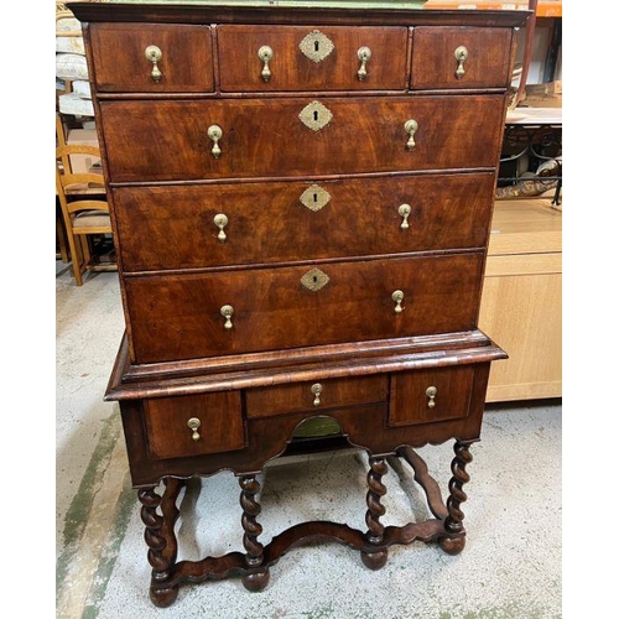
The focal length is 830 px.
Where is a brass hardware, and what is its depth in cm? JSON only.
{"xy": [155, 60], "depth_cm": 178.6}
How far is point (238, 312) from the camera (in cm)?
204.2
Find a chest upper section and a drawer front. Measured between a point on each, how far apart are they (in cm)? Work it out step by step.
Chest upper section: pixel (297, 56), depth ≈ 184.9 cm
Drawer front: pixel (294, 140), depth ≈ 192.2 cm
Offset across the image ≈ 17.4 cm
Depth offset = 192.2 − 184.9 = 7.3 cm
Distance = √(offset across the image² + depth offset²) = √(17.4² + 7.3²) = 18.9 cm
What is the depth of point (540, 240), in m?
2.846
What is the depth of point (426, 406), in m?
2.248
